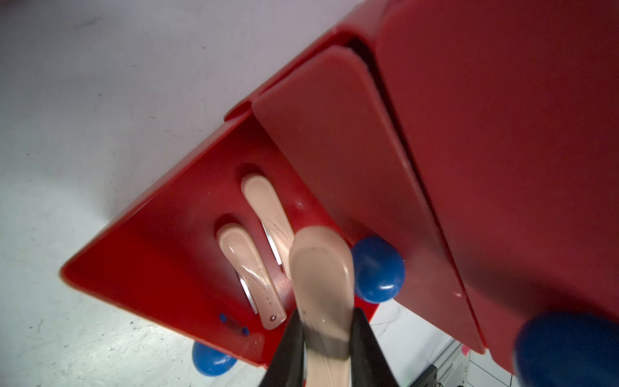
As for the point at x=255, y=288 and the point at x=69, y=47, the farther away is the point at x=255, y=288.
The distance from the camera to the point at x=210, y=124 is 160 mm.
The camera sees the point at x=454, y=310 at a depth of 115 mm.
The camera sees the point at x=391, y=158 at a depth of 63 mm.
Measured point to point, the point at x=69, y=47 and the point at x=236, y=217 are 129 mm apart.
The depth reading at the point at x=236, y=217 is 177 mm.
